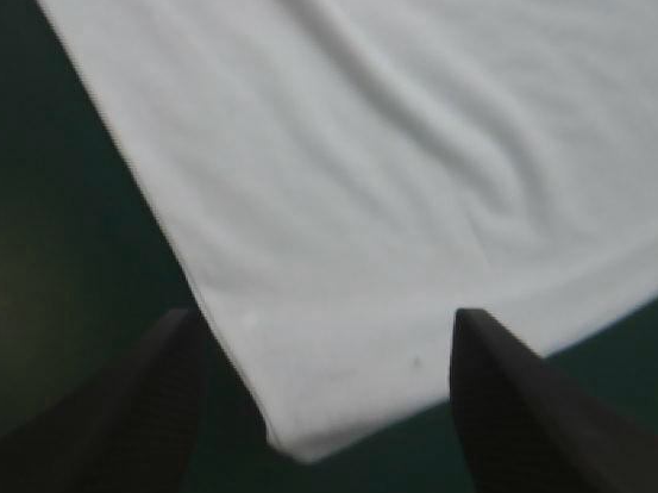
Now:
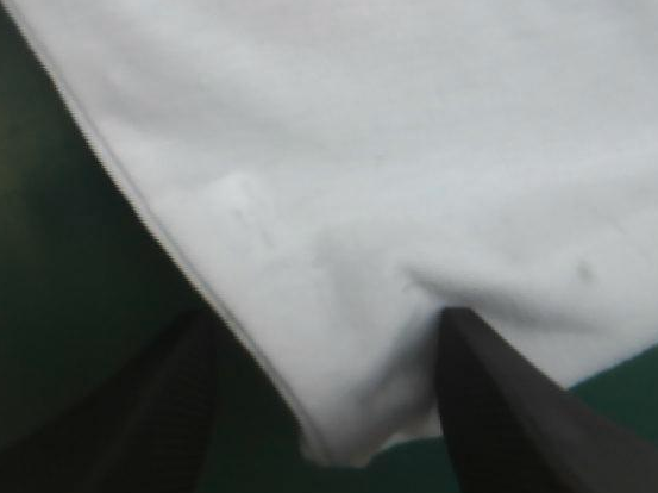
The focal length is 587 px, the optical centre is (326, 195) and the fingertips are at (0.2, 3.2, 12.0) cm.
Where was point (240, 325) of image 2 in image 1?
[247, 378]
